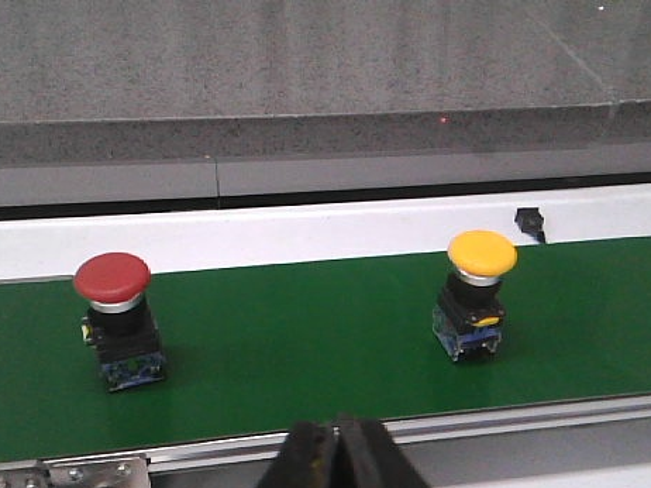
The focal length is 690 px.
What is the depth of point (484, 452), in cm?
45.9
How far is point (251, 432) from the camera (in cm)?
38.0
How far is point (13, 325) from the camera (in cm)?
43.7
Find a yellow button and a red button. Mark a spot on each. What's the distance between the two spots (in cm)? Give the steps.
Yellow button: pixel (479, 253), depth ~ 38.1 cm
Red button: pixel (110, 278), depth ~ 35.1 cm
Offset in the image plane ~ 19.4 cm
Depth offset = 38.1 - 35.1 = 3.0 cm
Total distance = sqrt(offset in the image plane**2 + depth offset**2) = sqrt(19.4**2 + 3.0**2) = 19.6 cm
